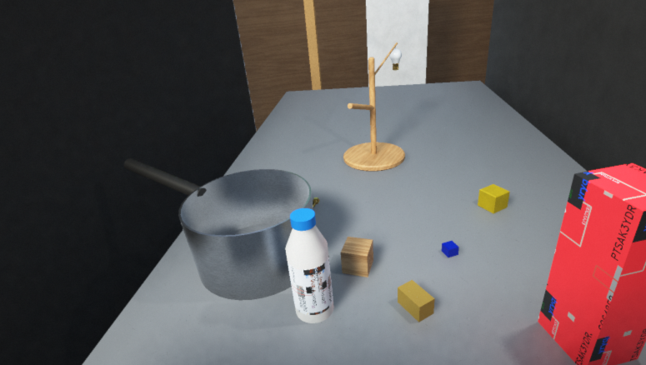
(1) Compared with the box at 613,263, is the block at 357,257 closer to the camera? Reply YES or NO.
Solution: NO
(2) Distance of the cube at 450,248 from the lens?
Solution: 573 millimeters
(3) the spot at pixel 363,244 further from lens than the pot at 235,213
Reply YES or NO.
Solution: NO
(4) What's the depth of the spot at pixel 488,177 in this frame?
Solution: 799 millimeters
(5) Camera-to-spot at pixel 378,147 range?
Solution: 958 millimeters
